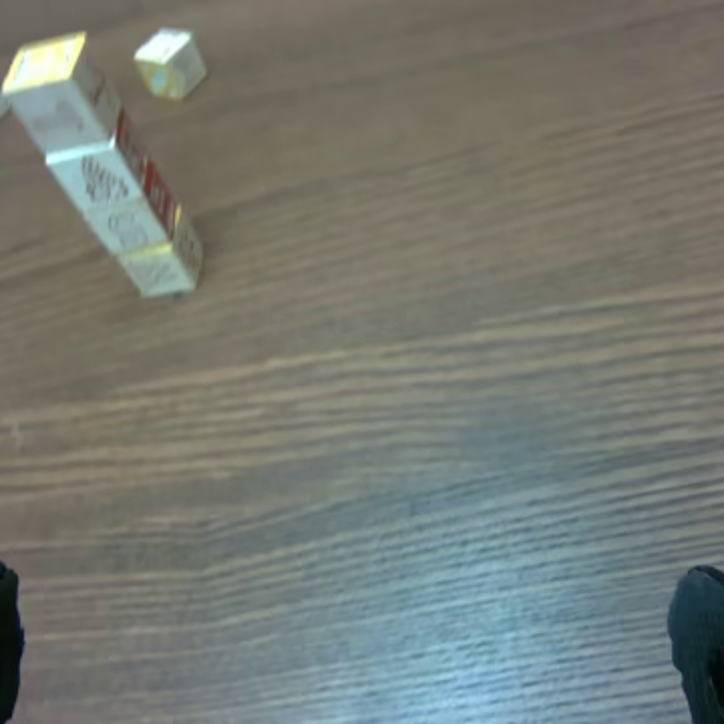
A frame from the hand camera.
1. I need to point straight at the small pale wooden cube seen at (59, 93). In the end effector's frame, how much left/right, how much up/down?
Move 114 mm to the left and 61 mm up.
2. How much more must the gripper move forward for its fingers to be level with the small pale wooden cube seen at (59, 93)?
190 mm in the pointing direction.
